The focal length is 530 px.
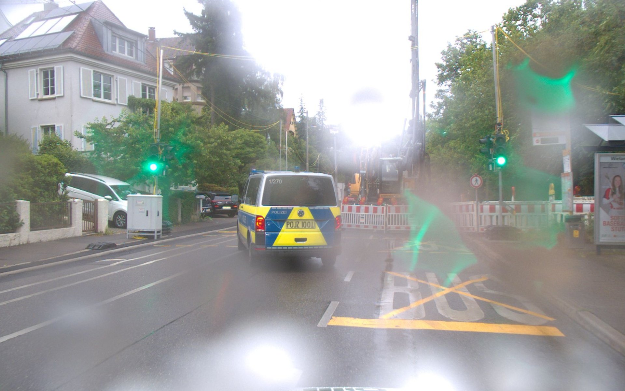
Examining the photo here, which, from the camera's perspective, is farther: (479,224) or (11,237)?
(479,224)

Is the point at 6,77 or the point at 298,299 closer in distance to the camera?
the point at 298,299

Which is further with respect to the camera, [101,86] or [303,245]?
[101,86]

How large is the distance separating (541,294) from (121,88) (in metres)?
28.9

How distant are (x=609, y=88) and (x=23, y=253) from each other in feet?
53.9

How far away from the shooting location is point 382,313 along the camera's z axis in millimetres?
7012

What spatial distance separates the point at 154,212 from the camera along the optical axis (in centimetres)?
1659

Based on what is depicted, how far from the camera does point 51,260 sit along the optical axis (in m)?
11.8

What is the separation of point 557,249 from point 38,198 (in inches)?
555

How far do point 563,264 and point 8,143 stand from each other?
26.3 m

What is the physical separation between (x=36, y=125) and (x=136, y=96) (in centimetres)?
596

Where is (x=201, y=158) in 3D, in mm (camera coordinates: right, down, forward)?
(-5095, -1408, 22972)

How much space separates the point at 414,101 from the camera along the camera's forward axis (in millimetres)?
51047

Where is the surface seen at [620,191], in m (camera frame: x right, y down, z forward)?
(6.83, -0.02, 11.84)

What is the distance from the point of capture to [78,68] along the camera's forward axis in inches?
1133

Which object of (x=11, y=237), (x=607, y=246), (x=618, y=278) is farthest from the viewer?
(x=11, y=237)

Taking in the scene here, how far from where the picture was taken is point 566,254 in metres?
11.8

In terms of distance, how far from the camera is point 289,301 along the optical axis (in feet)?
25.4

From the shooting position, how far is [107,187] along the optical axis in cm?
2129

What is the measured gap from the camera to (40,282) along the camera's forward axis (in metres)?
9.13

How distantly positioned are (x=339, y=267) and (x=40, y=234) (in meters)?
8.98

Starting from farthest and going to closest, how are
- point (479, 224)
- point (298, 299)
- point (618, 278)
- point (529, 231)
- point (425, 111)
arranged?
point (425, 111), point (479, 224), point (529, 231), point (618, 278), point (298, 299)

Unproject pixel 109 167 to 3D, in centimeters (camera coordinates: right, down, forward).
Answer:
(-960, -108, 2424)
